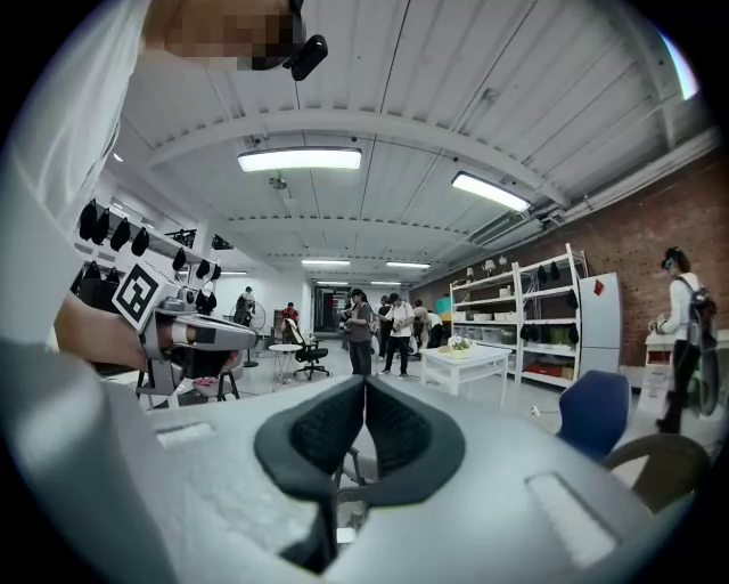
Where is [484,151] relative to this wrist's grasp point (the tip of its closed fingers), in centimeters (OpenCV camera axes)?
(128.7, -155.6, 119.5)

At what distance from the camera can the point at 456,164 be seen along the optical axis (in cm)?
166.2

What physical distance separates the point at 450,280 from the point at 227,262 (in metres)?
6.817

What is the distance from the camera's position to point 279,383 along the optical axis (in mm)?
2480

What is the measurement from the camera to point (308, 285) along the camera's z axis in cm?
478.2

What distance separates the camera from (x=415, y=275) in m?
4.944

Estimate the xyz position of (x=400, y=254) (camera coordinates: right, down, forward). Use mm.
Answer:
(1001, -1035, 4725)

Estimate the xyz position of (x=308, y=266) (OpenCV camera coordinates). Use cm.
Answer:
(-154.0, -68.7, 450.4)

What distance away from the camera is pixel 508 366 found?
2.437 m

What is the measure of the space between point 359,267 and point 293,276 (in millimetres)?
1845

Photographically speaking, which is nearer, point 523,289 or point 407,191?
point 407,191

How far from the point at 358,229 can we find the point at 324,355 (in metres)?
2.499

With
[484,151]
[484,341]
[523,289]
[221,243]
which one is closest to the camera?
[484,151]

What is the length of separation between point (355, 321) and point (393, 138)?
2411 mm

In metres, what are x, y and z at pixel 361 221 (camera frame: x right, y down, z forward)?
(-0.060, -1.304, 3.074)

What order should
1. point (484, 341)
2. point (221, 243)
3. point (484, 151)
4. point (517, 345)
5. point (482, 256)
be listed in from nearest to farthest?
point (484, 151) → point (517, 345) → point (484, 341) → point (482, 256) → point (221, 243)

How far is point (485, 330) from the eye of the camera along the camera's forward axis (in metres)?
3.033

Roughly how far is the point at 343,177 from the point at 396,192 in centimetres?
80.3

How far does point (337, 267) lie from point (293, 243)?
1330mm

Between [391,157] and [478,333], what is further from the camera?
[478,333]

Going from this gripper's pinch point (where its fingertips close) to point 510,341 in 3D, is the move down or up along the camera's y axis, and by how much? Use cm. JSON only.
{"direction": "down", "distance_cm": 84.8}

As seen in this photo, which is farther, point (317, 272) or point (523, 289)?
point (317, 272)

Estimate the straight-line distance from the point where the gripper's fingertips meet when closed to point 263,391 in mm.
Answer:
2876

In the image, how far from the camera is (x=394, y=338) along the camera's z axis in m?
3.160

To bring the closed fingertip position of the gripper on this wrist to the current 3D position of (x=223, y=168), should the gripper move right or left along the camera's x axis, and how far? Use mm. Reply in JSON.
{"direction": "left", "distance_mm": 1806}

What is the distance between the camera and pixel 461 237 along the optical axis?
11.207 feet

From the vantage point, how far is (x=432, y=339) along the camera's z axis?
4959 millimetres
